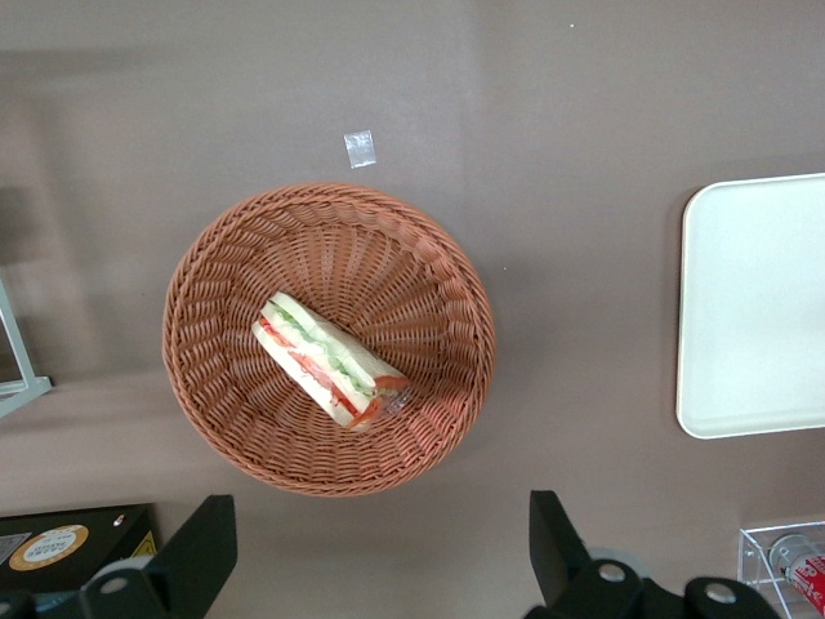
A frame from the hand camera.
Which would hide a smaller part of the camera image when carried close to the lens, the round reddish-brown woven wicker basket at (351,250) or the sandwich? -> the sandwich
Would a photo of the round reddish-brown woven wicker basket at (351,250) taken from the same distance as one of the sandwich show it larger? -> yes
